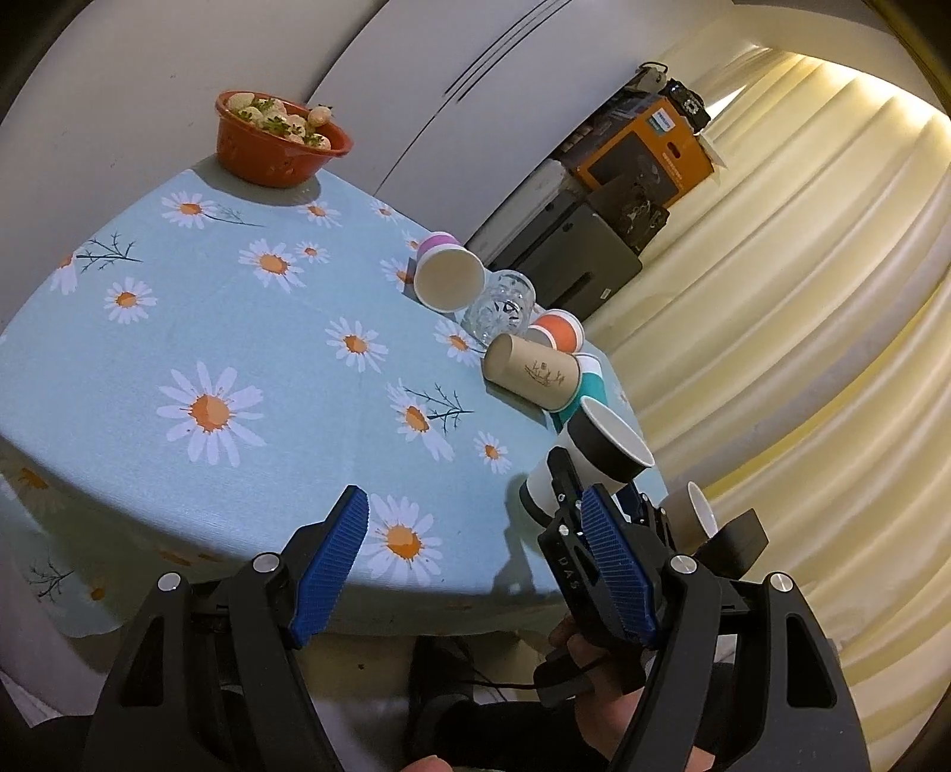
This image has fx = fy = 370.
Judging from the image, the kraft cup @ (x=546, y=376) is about 10.2 cm long.
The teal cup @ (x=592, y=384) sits 41.1 cm from the camera.
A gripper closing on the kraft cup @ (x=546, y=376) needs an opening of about 5.4 cm.
